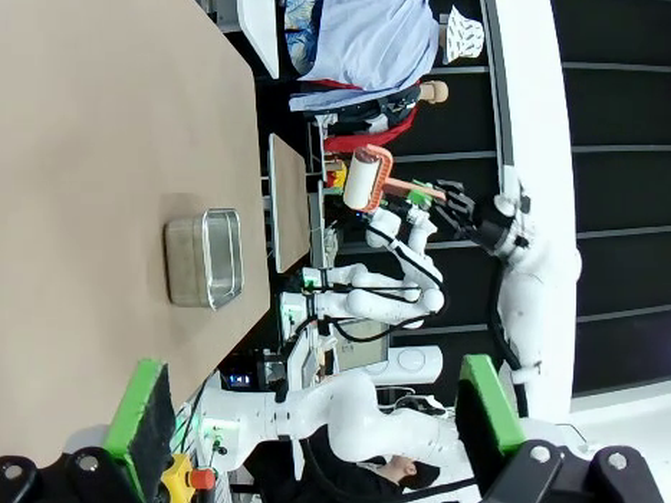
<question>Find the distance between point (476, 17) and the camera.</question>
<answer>about 4.47 m</answer>
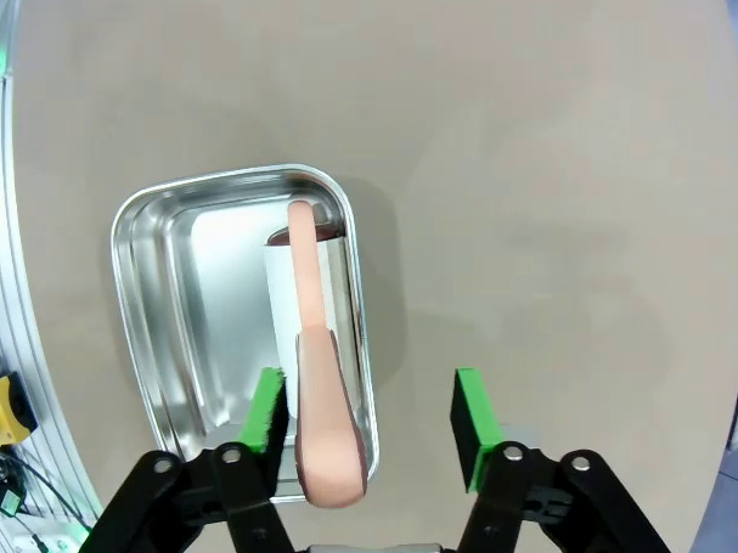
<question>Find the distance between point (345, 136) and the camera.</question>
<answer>about 0.25 m</answer>
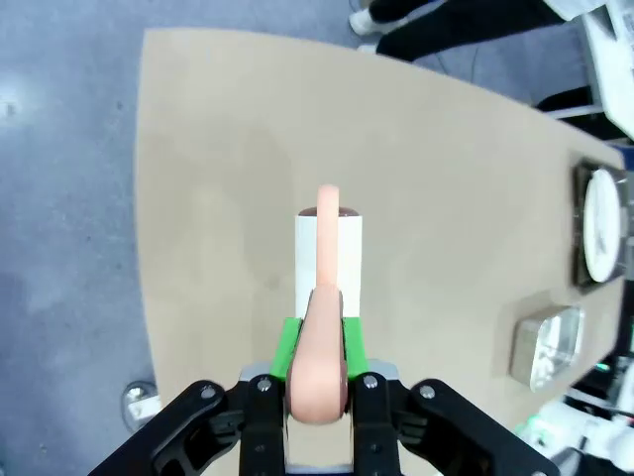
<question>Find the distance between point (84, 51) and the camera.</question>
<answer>about 0.84 m</answer>
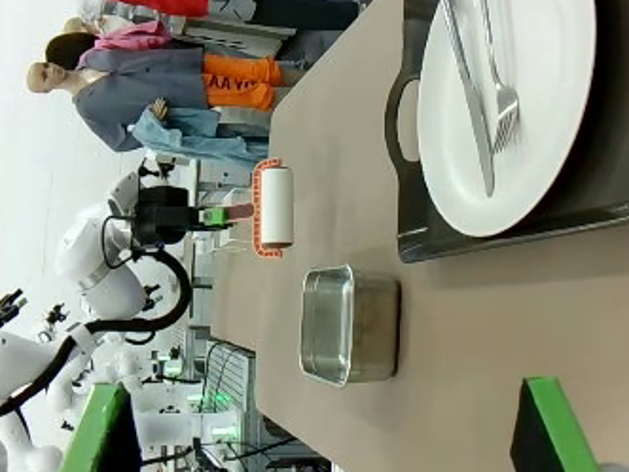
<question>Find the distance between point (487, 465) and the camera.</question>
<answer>about 0.51 m</answer>
